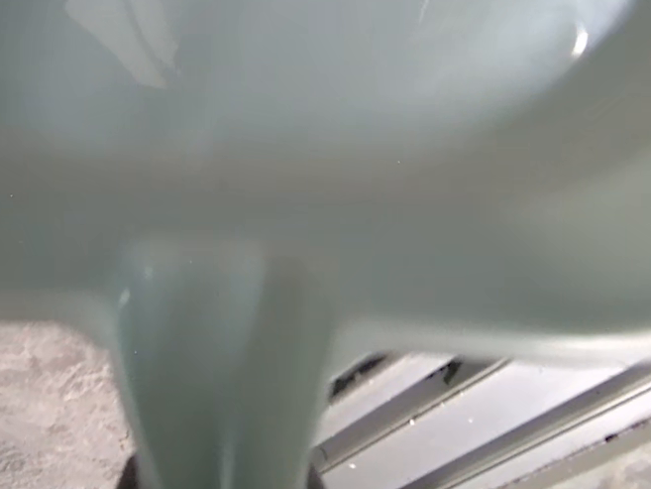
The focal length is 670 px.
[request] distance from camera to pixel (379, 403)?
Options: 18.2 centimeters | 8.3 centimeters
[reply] 18.2 centimeters
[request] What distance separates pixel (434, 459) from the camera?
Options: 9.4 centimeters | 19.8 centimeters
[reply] 19.8 centimeters
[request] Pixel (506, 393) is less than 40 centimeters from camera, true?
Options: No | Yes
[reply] Yes
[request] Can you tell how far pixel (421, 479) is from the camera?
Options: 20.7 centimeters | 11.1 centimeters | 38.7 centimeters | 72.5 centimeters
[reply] 20.7 centimeters
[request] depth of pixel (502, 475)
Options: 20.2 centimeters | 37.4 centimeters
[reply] 20.2 centimeters
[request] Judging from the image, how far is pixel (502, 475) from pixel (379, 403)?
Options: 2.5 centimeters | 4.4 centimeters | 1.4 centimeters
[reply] 4.4 centimeters
